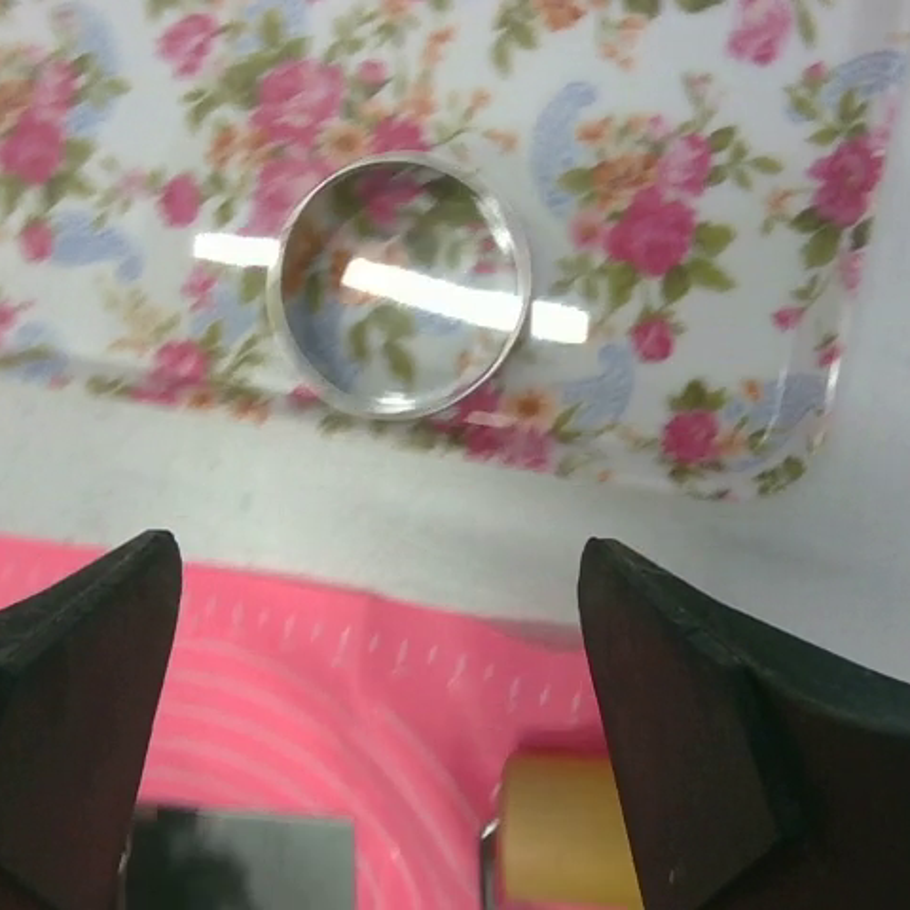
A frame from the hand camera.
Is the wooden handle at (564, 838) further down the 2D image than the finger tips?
Yes

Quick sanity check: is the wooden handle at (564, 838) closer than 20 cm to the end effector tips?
Yes

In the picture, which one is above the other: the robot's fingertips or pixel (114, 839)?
The robot's fingertips

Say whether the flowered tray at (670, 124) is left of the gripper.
No

